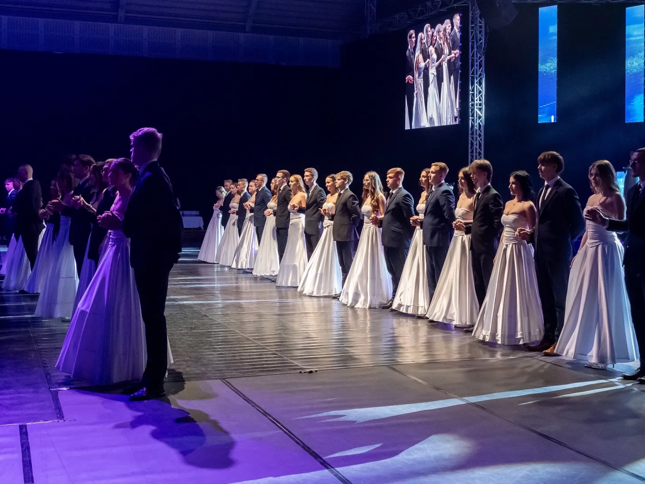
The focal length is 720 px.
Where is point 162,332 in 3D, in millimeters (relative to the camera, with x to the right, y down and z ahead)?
(-934, 527, 4212)

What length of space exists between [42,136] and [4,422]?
15.2 m

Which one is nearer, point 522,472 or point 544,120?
point 522,472

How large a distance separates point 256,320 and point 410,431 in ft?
12.2

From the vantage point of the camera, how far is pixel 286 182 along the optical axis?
1140cm

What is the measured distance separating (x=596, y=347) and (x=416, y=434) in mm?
2042

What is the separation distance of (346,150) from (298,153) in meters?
1.65

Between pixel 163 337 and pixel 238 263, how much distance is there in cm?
886

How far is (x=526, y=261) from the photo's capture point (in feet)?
18.8

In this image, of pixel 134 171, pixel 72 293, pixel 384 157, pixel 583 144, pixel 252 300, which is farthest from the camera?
pixel 384 157

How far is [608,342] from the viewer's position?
4894 mm

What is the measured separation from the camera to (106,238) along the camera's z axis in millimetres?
5087

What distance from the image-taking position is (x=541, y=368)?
16.2ft

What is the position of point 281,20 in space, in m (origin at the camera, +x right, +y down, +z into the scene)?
(-1.09, -5.91, 19.23)

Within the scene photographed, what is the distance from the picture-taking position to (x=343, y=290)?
8.41m

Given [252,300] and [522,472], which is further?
[252,300]

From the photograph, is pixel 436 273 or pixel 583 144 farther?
pixel 583 144

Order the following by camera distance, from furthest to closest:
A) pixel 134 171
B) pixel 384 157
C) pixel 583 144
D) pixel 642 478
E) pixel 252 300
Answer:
pixel 384 157 > pixel 583 144 > pixel 252 300 > pixel 134 171 > pixel 642 478

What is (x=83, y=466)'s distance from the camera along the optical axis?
3.02 meters

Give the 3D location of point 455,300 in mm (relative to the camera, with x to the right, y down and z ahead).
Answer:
(1237, 549, 6667)

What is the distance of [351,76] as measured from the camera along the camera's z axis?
61.6 ft

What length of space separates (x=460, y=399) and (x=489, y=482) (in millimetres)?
1232

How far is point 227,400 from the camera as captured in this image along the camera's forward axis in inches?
161
